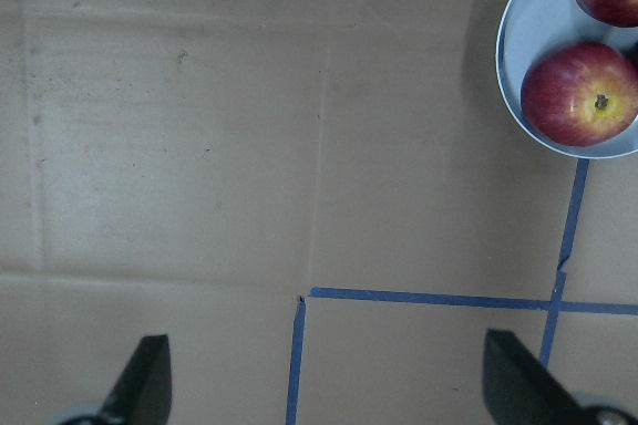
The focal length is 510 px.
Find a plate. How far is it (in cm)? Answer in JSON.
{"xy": [543, 18], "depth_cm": 41.7}
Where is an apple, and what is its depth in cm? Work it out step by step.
Position in the image: (579, 90)
Edge pixels: (579, 42), (579, 145)
Size in the image = 145 - 42 = 103 px
Physical size: about 7.6 cm
Distance = focal length * physical size / size in the image = 510 * 7.6 / 103 = 37.6 cm
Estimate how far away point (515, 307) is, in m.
0.481
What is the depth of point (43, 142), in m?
0.444
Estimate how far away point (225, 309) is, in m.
0.480
